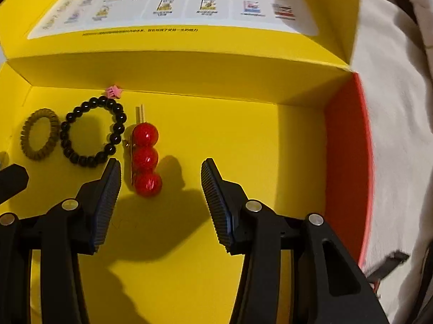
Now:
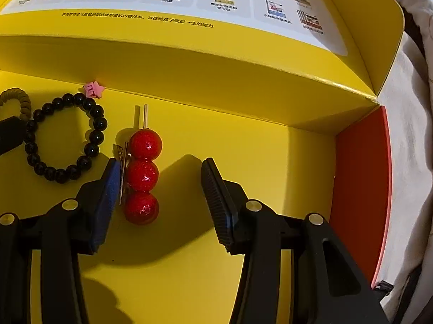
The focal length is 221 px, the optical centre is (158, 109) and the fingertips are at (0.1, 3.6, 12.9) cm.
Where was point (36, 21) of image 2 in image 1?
[60, 42]
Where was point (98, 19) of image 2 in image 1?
[110, 36]
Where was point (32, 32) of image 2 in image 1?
[58, 51]
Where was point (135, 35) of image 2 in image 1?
[139, 45]
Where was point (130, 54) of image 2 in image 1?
[137, 60]
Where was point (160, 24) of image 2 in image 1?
[157, 34]
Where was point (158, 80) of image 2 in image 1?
[162, 77]
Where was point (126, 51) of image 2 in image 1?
[133, 58]
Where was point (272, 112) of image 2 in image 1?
[257, 93]
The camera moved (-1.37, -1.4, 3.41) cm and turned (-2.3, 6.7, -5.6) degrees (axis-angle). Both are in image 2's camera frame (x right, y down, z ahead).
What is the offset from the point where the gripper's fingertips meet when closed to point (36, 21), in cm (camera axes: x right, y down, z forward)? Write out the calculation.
In image 1: (60, 42)
Lens distortion: too large to triangulate
Estimated depth ~ 13.3 cm
Right of the camera ~ -8.9 cm
Down from the camera ~ -6.5 cm
From the fingertips = (right, down, depth) - fingertips = (-8.9, -6.5, 13.3) - (0.1, 3.6, 12.9) = (-9.0, -10.1, 0.4) cm
Between the fingers? no
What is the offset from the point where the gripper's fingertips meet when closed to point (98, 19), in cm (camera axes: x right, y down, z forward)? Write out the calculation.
In image 1: (110, 36)
Lens distortion: too large to triangulate
Estimated depth ~ 12.3 cm
Right of the camera ~ -3.7 cm
Down from the camera ~ -5.5 cm
From the fingertips = (right, down, depth) - fingertips = (-3.7, -5.5, 12.3) - (0.1, 3.6, 12.9) = (-3.8, -9.1, -0.6) cm
Between the fingers? no
